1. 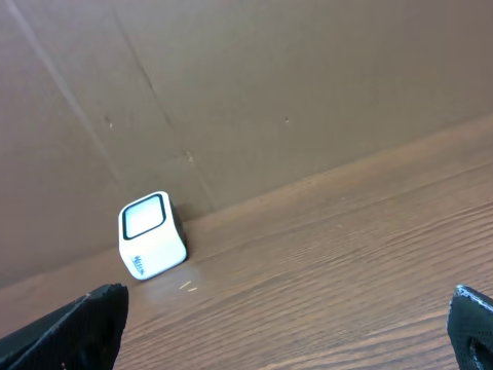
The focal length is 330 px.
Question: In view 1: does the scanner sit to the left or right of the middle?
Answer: left

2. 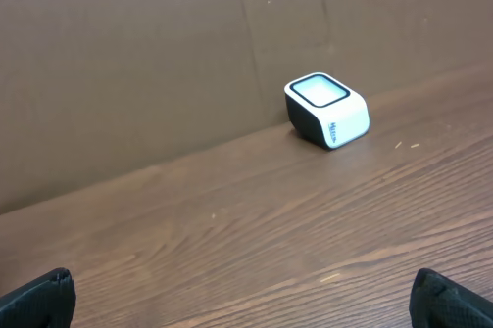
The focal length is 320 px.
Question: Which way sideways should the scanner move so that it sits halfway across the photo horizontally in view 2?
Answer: left

